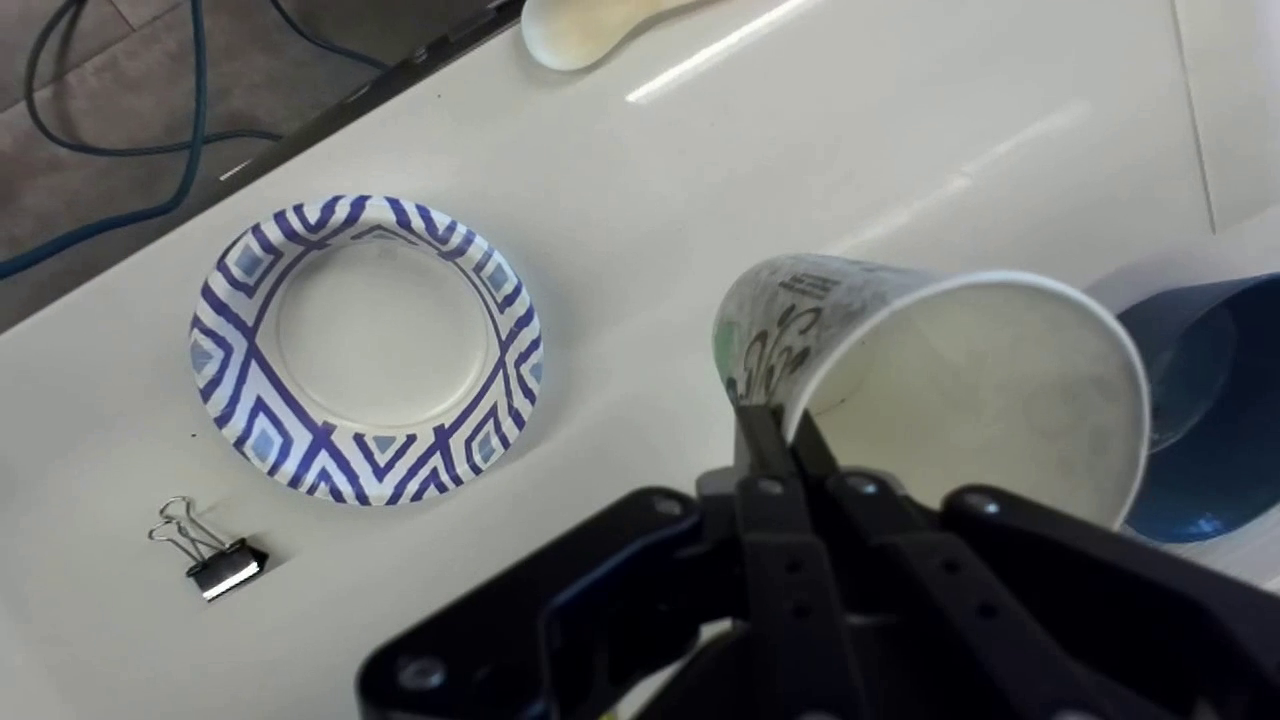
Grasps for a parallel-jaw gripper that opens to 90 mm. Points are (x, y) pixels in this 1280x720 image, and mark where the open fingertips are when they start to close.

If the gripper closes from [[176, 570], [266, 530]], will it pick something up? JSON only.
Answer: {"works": true}

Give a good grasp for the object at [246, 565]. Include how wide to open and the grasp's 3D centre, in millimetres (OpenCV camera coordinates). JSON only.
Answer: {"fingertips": [[175, 547], [281, 577]], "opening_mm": 54, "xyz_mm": [-223, 106, 393]}

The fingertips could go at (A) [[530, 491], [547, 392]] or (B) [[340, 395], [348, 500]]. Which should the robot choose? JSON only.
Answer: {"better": "B", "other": "finger_hits_object"}

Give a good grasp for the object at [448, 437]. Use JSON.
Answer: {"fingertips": [[466, 365], [549, 388]]}

